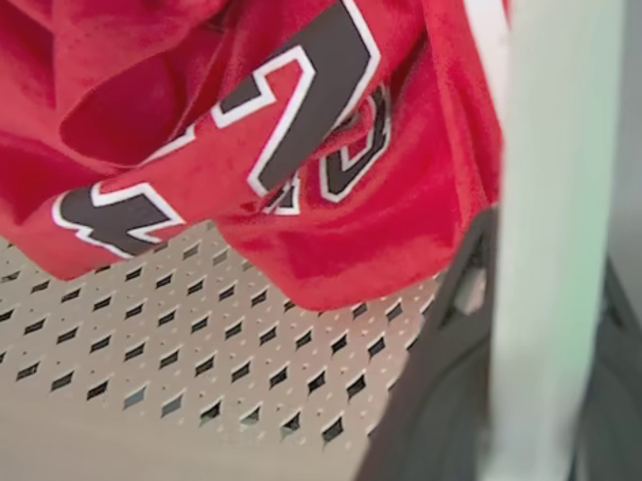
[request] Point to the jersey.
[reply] [195, 44]
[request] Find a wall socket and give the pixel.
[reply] no wall socket visible
